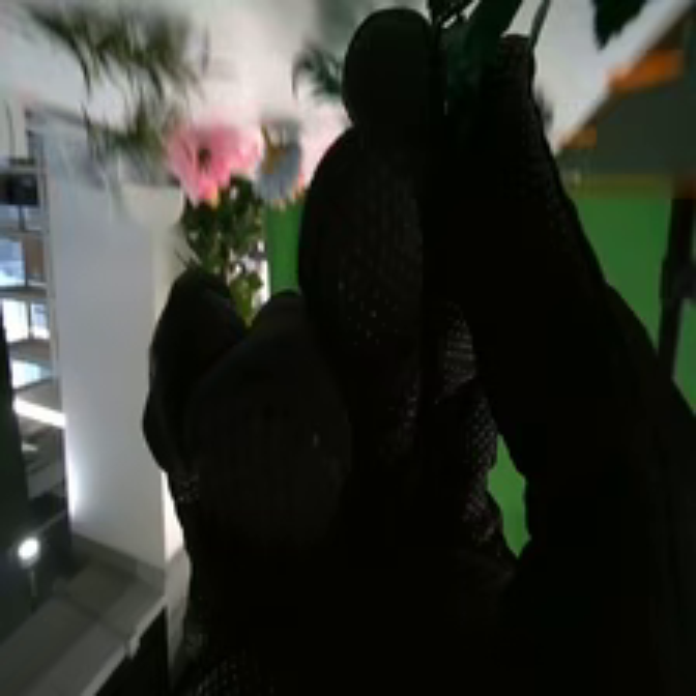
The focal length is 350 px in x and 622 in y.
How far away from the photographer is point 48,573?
3158 mm

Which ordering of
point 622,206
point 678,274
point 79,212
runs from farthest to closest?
point 79,212 > point 622,206 > point 678,274

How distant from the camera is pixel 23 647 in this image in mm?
2659

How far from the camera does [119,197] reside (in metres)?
2.710

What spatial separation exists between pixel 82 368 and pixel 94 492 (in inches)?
24.92

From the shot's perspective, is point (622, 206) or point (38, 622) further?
point (38, 622)

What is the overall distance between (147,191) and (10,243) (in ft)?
6.808

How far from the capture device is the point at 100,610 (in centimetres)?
286.2

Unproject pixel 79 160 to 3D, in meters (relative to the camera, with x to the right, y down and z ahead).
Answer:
(-2.149, -0.825, 2.745)

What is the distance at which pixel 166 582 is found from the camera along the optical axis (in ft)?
9.817

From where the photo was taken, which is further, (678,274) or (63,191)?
(63,191)

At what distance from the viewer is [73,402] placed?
3.027 metres

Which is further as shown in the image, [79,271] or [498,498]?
[79,271]

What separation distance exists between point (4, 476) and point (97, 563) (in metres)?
2.987

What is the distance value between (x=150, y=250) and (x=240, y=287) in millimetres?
687

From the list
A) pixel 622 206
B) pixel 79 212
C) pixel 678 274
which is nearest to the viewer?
pixel 678 274

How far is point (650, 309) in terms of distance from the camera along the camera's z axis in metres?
1.088

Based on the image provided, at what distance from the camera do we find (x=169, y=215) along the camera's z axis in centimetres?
282.3

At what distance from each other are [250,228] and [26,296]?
259.8 centimetres

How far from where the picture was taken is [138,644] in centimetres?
273.4

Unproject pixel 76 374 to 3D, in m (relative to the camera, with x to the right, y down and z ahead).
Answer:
(-2.360, 0.139, 2.982)

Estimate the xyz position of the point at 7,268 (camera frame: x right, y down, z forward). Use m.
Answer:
(-3.522, -0.444, 3.574)

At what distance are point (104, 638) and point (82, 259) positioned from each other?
66.97 inches
